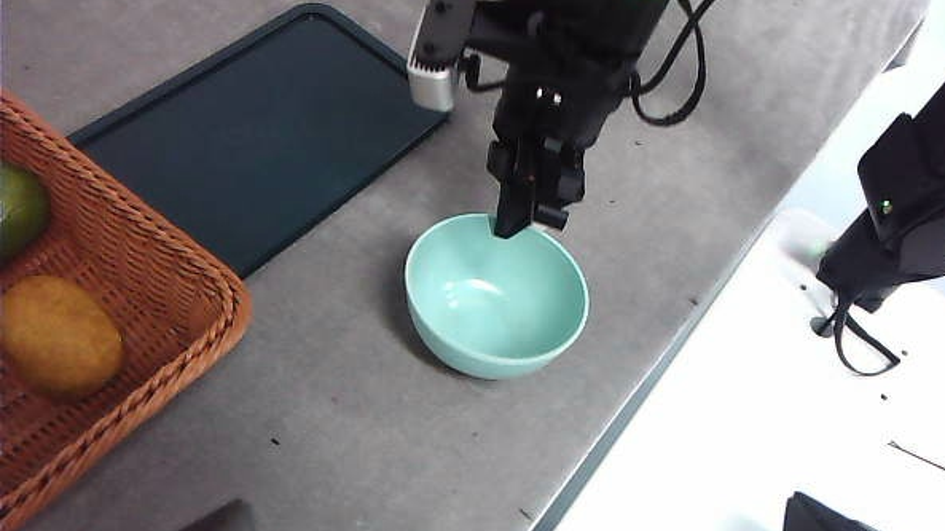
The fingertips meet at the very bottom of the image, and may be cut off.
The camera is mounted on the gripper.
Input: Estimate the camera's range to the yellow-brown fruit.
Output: 15.2 inches
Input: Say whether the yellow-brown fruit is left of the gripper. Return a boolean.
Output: True
